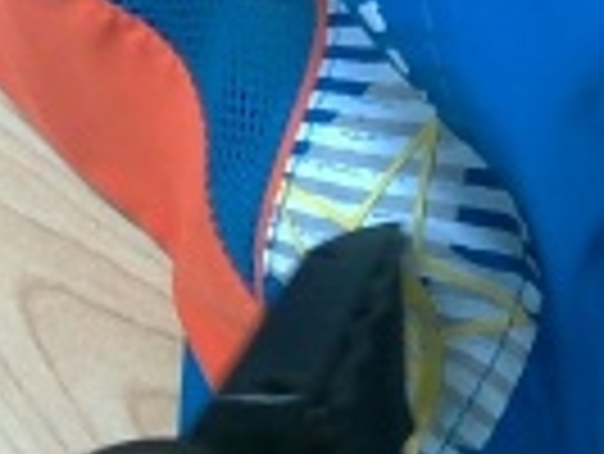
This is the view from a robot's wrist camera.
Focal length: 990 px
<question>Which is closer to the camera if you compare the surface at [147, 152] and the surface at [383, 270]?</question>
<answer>the surface at [383, 270]</answer>
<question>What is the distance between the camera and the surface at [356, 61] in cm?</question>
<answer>10.0 cm</answer>
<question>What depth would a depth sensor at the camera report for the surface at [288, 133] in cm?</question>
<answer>10.1 cm</answer>
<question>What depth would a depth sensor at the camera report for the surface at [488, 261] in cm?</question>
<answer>8.6 cm</answer>
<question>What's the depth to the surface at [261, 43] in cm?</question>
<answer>11.0 cm</answer>
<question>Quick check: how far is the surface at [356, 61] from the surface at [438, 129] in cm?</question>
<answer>1.4 cm</answer>
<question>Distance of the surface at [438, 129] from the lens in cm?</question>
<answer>9.1 cm</answer>
